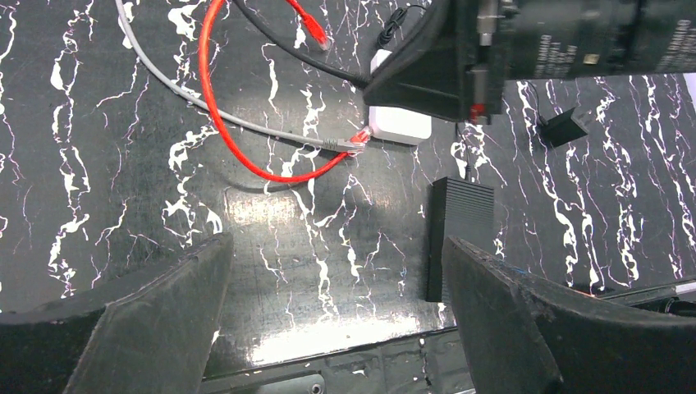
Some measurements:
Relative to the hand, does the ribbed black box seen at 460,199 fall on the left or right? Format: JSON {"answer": "right"}
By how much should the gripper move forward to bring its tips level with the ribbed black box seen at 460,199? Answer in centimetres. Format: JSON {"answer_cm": 17.5}
